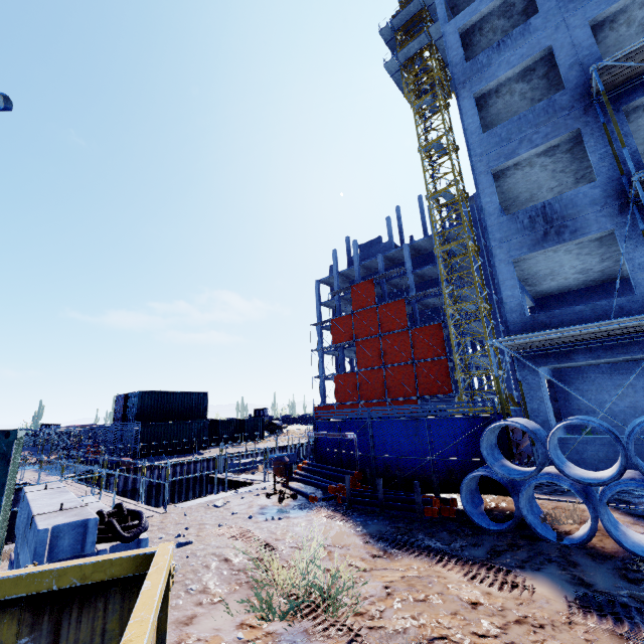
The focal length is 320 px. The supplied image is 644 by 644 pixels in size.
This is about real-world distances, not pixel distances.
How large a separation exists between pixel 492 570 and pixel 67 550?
634cm

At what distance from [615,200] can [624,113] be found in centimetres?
388

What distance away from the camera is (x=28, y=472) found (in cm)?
2042

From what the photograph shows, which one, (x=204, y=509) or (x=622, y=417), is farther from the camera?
(x=622, y=417)

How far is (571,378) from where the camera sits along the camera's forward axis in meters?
16.5

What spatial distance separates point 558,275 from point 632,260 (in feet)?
18.0

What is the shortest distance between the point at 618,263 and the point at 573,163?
186 inches

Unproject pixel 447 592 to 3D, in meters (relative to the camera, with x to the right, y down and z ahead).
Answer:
(1.86, 4.02, 4.79)

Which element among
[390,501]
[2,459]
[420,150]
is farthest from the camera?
[420,150]

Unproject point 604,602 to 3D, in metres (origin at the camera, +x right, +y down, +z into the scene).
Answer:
(3.81, 3.78, 4.35)

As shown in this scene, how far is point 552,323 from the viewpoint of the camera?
10.8 meters

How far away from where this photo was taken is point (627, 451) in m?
5.82

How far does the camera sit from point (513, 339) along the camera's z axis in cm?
905

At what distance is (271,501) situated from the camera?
10.3m

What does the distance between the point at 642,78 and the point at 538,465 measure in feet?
41.1

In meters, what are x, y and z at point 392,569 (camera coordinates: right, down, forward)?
(1.27, 4.44, 5.79)

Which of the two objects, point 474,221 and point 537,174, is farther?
point 474,221

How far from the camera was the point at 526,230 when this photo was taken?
11781 millimetres

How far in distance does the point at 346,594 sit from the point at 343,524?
2.84 meters

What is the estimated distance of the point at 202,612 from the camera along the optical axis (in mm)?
4707

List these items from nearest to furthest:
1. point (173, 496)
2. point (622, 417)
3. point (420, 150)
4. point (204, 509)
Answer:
point (204, 509) → point (622, 417) → point (173, 496) → point (420, 150)

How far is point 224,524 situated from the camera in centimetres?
829

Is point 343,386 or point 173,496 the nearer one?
point 173,496
